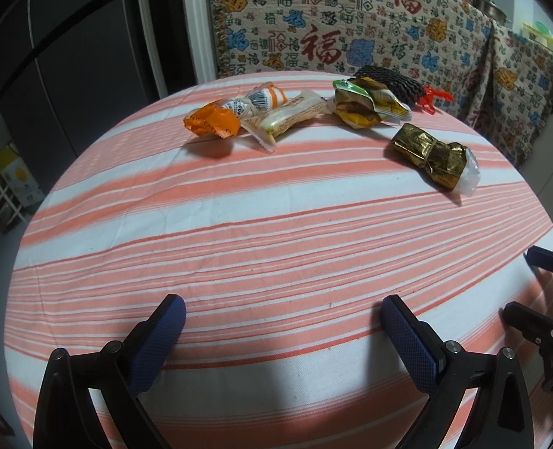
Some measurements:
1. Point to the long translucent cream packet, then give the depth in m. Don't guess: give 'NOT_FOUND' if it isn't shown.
column 288, row 115, 0.19 m
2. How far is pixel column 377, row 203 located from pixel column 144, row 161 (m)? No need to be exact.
Around 0.21 m.
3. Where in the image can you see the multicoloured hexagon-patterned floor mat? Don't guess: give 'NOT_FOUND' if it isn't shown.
NOT_FOUND
